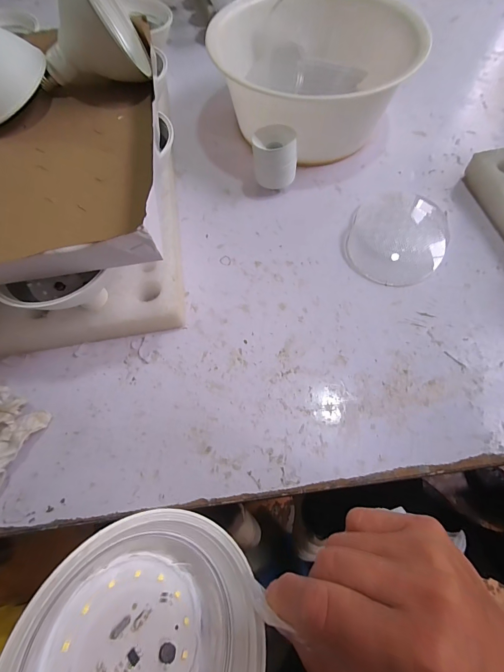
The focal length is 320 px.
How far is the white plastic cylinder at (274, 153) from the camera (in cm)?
44.7
